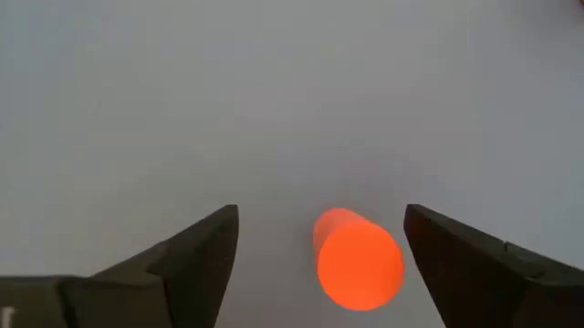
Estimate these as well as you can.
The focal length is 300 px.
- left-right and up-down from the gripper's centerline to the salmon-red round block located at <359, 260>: 1.0 cm right, 0.3 cm down
